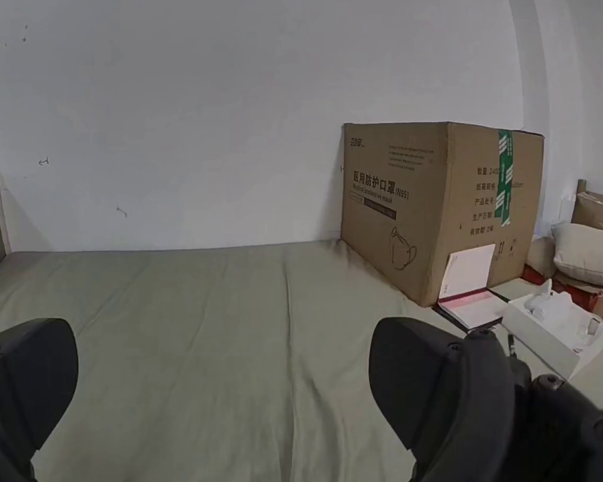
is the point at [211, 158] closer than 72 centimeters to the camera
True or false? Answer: False.
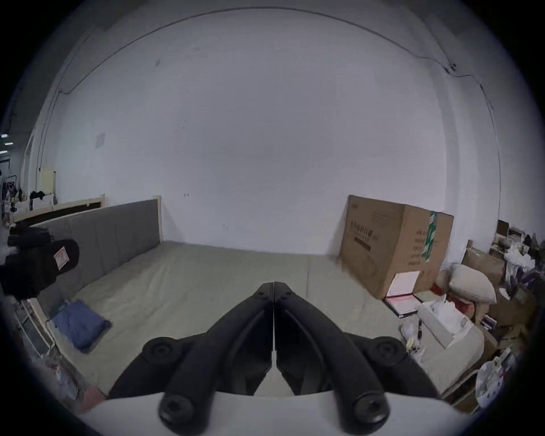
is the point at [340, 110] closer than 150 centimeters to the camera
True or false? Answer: True.
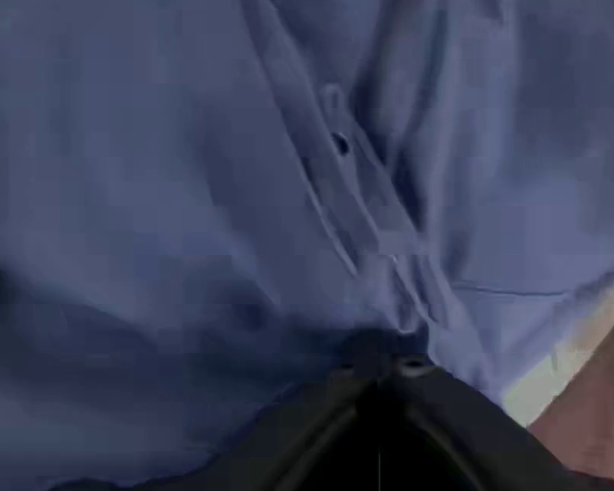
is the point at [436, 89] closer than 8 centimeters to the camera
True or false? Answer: False.
